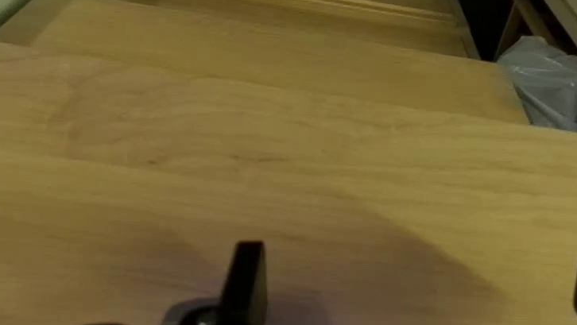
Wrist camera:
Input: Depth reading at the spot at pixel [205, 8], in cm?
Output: From the viewpoint of this photo, the spot at pixel [205, 8] is 100.5 centimetres away.
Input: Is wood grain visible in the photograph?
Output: Yes, it is visible.
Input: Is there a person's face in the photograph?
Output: No, there is no face visible in the photograph.
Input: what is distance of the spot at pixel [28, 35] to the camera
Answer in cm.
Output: From the lens, the spot at pixel [28, 35] is about 70.5 centimetres away.
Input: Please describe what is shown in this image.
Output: The image shows a close, downward view of light brown wooden surfaces arranged in layers, with a dark gripper part at the bottom edge and a grayish plastic item at the upper right.
